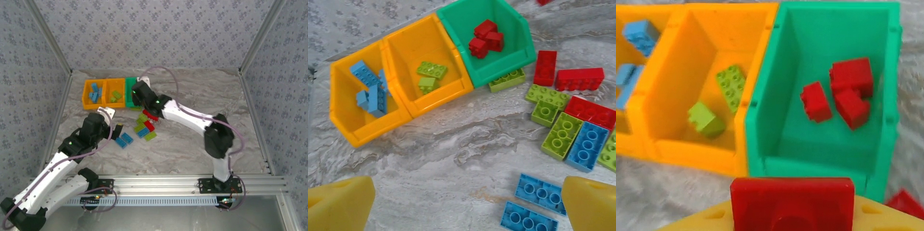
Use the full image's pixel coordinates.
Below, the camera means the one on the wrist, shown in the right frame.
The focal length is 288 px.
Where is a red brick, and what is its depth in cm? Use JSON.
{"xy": [793, 219], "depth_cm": 6.3}
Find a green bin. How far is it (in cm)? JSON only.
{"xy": [781, 113], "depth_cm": 30.8}
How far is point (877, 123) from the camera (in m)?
0.26
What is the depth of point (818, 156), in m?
0.30
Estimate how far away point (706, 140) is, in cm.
33.3
